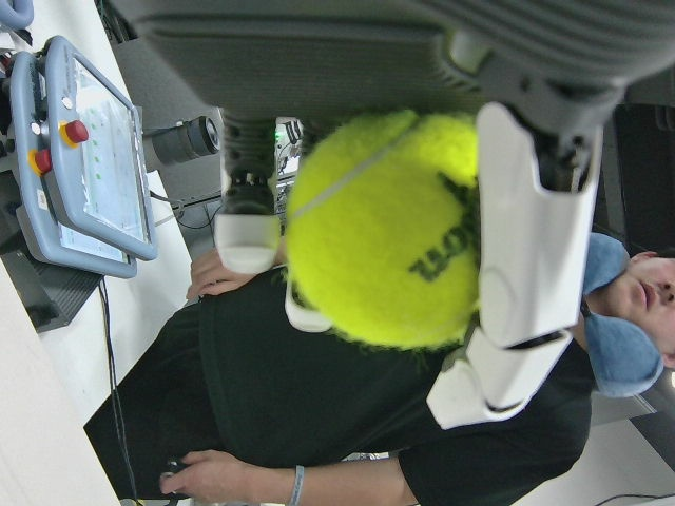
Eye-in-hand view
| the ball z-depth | 10.5 centimeters. |
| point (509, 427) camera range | 78.9 centimeters. |
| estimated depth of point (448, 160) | 10.2 centimeters. |
